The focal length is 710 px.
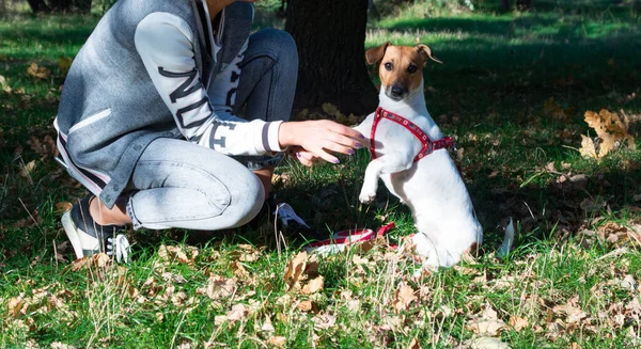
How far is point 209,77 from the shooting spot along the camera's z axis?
3.04 m

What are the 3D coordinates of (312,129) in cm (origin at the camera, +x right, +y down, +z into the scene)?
(-3, -16, 257)

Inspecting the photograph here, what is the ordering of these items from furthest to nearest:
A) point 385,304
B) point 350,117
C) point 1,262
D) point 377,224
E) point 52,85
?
point 52,85 > point 350,117 > point 377,224 > point 1,262 > point 385,304

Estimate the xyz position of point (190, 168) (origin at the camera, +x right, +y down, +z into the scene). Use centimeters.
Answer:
(-52, -3, 287)

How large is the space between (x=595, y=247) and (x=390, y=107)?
1.17 meters

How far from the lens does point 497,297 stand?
275 cm

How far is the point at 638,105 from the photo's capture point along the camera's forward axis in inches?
250

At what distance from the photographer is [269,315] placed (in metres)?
2.60

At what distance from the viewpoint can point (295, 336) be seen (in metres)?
2.44

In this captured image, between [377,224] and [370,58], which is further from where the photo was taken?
[377,224]

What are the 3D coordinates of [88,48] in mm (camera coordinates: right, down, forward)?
(-995, -540, 3039)

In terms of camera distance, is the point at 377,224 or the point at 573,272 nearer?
the point at 573,272

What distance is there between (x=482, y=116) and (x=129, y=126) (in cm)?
380

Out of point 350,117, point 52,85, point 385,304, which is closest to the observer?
point 385,304

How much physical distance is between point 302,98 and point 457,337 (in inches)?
146

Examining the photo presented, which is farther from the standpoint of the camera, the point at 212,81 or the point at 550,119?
the point at 550,119

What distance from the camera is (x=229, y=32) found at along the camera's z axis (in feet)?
10.3

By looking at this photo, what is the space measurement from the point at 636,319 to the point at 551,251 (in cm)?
49

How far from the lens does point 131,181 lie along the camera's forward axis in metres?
3.01

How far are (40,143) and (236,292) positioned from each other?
8.47ft

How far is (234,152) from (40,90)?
4307 millimetres

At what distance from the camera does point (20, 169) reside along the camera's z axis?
14.2 feet

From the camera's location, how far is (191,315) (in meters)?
2.54
